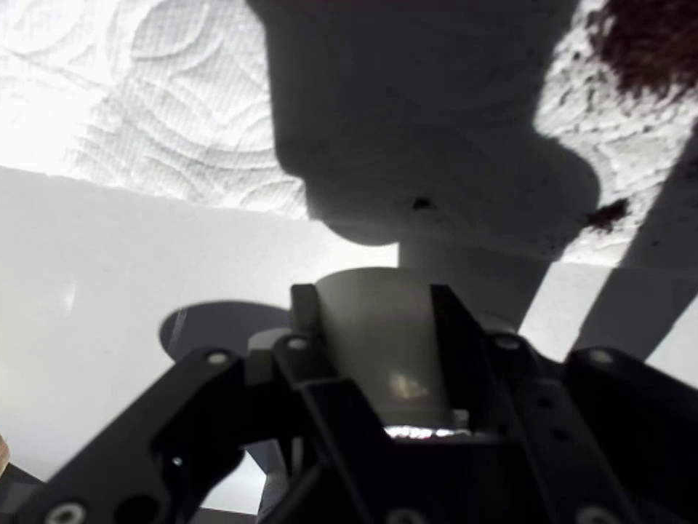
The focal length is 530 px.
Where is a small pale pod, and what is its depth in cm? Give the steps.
Pixel: (386, 349)
Edge pixels: (365, 269), (411, 426)
Span in the image = sqrt((411 - 365)^2 + (426 - 269)^2) = 164 px
Real span: about 4.6 cm
Depth = focal length * real span / span in the image = 530 * 4.6 / 164 = 14.9 cm
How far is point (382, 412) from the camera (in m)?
0.138
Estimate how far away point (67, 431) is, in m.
0.392
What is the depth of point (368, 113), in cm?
13.2
